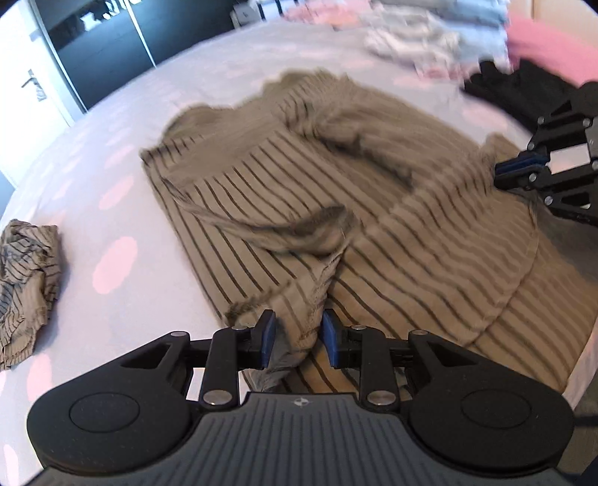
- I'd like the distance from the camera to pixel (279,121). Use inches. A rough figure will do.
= 11
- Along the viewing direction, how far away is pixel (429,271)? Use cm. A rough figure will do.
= 17
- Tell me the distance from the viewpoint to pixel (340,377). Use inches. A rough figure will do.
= 6
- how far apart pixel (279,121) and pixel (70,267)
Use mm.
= 333
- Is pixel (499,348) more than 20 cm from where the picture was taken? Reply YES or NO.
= NO
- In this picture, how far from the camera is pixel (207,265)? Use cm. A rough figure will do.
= 21
